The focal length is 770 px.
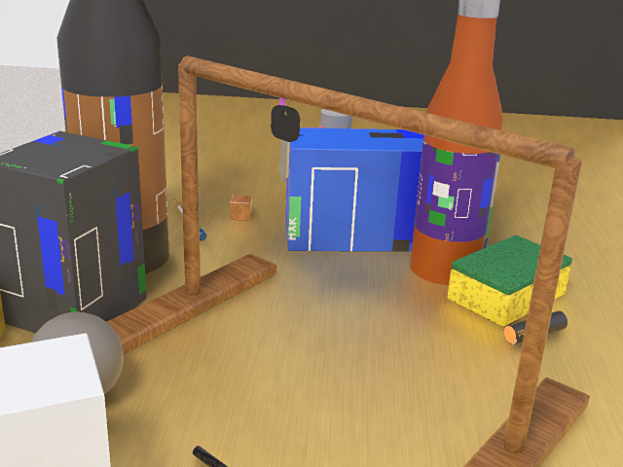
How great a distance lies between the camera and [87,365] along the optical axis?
0.370 meters

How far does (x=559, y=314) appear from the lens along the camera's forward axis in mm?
572

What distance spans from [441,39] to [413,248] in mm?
532

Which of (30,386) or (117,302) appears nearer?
(30,386)

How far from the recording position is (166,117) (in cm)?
103.6

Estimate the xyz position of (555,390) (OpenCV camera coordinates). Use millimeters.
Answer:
(155, 100, 489)

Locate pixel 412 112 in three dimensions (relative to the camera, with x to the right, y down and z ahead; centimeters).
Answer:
(5.4, -6.5, 41.0)

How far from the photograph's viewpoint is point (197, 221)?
55.7cm

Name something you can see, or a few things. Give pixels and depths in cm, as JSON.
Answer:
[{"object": "cube", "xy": [240, 207], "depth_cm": 73.2}, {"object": "box", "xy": [70, 230], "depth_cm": 49.4}, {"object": "key", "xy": [285, 132], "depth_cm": 47.1}, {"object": "bottle", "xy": [455, 165], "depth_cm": 59.4}]

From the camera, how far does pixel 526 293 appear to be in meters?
0.582

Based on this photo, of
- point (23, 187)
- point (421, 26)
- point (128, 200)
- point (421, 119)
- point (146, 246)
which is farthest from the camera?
point (421, 26)

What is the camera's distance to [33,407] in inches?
13.40

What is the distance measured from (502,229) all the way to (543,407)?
0.297 m

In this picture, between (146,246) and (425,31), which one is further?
(425,31)

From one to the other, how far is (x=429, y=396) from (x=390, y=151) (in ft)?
0.758

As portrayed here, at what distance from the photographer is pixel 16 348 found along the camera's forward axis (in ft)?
1.247

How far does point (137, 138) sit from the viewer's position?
584 millimetres

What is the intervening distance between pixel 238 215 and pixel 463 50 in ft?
0.894
